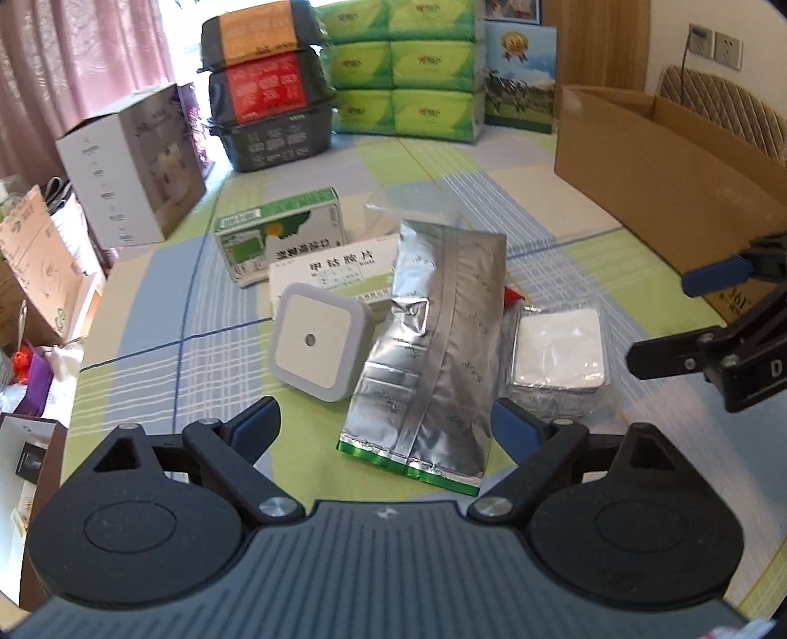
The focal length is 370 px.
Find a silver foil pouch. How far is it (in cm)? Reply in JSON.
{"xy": [433, 344], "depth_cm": 19.6}
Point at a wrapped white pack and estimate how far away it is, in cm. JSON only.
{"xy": [559, 349], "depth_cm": 20.5}
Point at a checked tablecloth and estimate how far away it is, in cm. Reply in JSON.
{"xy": [148, 339], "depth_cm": 28.3}
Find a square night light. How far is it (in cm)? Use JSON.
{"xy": [320, 339], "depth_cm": 21.8}
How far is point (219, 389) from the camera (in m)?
0.245
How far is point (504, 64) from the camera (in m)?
0.498
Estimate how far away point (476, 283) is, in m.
0.225
